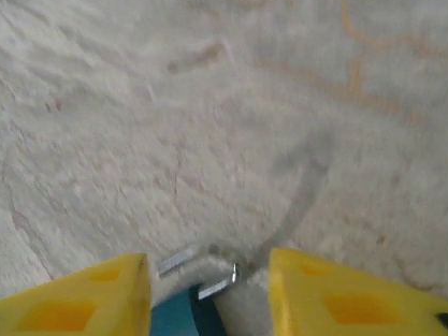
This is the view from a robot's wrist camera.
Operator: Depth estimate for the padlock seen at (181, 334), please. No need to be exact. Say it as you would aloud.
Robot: twelve centimetres
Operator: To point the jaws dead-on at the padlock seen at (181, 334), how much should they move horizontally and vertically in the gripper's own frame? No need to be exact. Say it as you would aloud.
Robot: one centimetre to the left, four centimetres down
